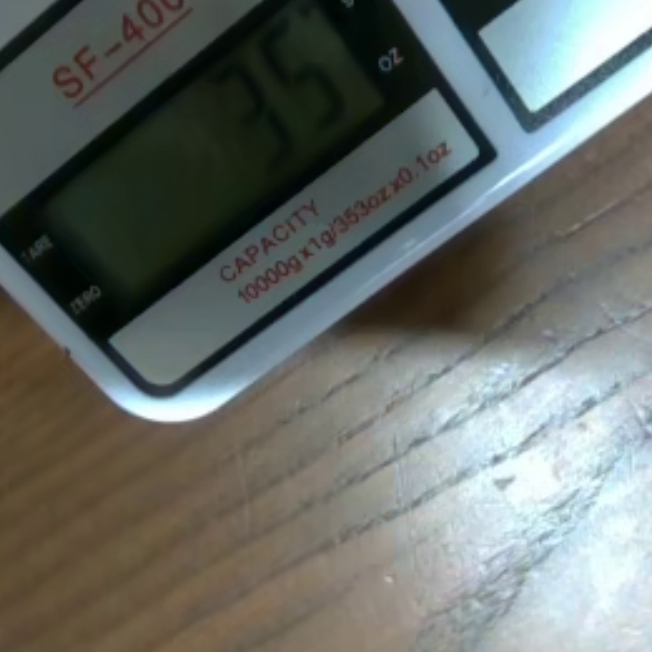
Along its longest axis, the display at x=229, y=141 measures 0.05 m.
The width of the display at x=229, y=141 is 0.02 m.
